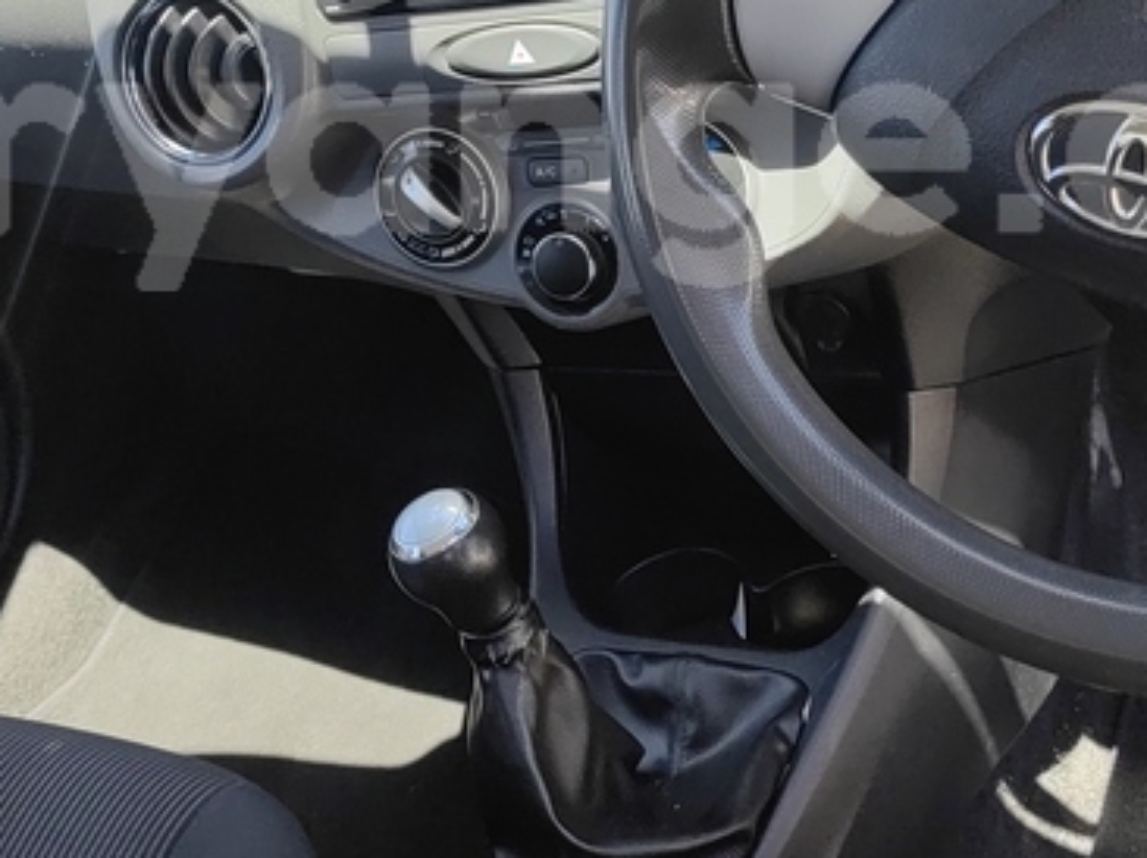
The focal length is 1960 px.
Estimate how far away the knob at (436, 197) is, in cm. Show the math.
Opposite edges: (436, 129), (436, 265)
Actual size: about 6.0 cm
Size in pixels = 265 - 129 = 136 px
Depth = focal length * actual size / size in pixels = 1960 * 6.0 / 136 = 86.5 cm
